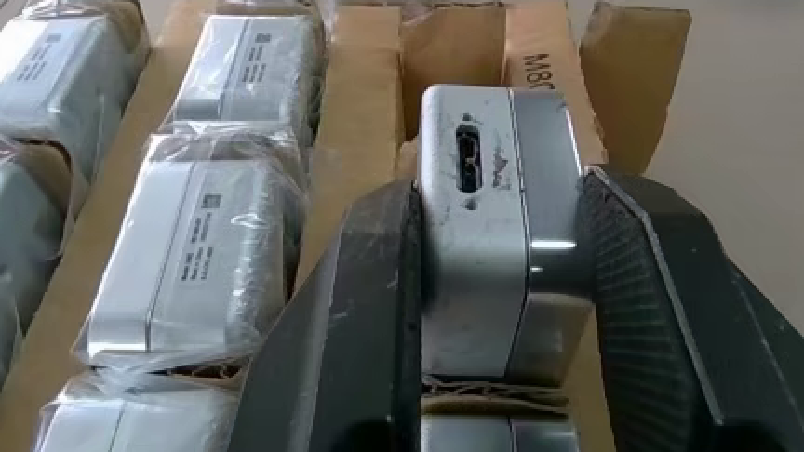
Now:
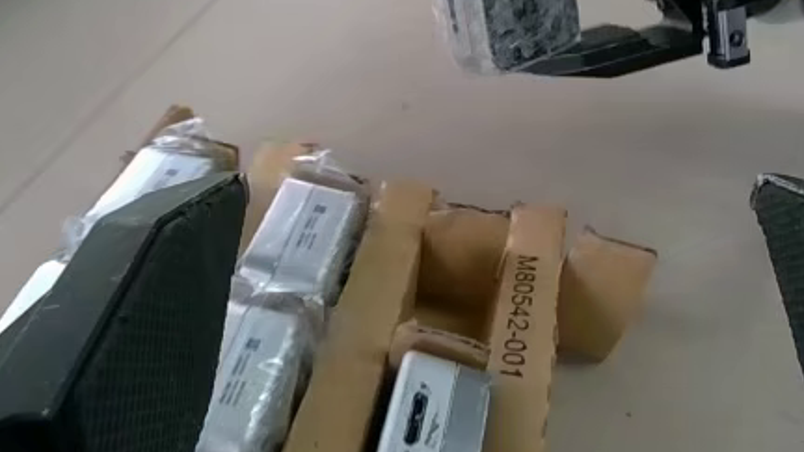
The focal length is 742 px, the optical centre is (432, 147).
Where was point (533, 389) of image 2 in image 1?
hidden
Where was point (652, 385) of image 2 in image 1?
[711, 195]
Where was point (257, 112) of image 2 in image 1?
out of view
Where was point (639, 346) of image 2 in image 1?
[684, 157]
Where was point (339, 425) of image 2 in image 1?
hidden
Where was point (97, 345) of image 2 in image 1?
on the gripper
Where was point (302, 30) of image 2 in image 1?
out of view
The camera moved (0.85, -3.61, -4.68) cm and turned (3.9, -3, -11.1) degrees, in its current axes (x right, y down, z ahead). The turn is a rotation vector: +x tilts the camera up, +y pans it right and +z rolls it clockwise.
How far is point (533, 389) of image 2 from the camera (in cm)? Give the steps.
Same point in image 1: hidden, so can't triangulate
Depth: about 18.8 cm
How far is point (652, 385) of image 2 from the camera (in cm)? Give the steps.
Same point in image 1: (711, 195)
Lens distortion: small
Without the rotation = (711, 195) rotated by (-3.9, 3, 11.1) degrees = (739, 306)
Shift in x = 739 - 652 = 87 px
Pixels from centre = 739 - 432 = 307 px
Depth = (focal length * move right - pixels from centre * move ahead) / shift = (742 * 0.85 - 307 * (-4.68)) / 87 = (630.7 - (-1436.76)) / 87 = 2067.46 / 87 = 23.8 cm
